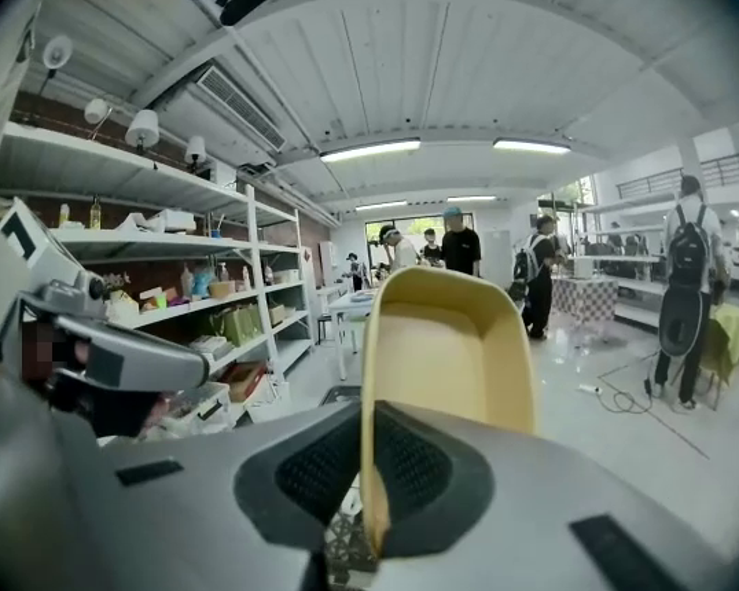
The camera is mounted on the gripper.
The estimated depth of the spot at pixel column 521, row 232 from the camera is 18 feet.
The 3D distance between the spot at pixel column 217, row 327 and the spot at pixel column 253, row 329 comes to 1 foot.
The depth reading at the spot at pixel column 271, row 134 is 6 feet.
